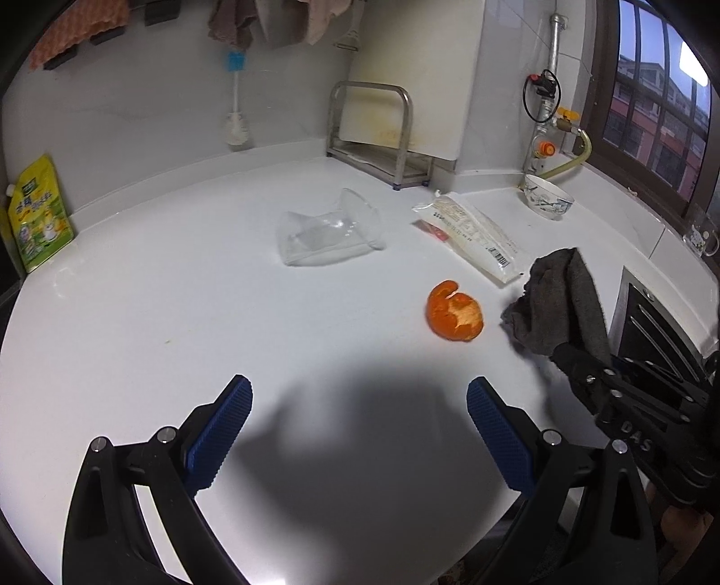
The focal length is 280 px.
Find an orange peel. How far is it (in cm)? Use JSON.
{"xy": [455, 316], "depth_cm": 19.3}
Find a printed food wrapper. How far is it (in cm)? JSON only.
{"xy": [473, 236], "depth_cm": 27.0}
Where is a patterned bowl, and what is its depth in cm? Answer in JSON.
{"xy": [548, 197], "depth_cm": 40.7}
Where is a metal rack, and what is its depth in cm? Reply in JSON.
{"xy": [406, 133], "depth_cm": 34.8}
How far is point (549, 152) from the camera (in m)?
0.427
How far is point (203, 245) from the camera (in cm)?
26.9
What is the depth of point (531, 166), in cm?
49.0
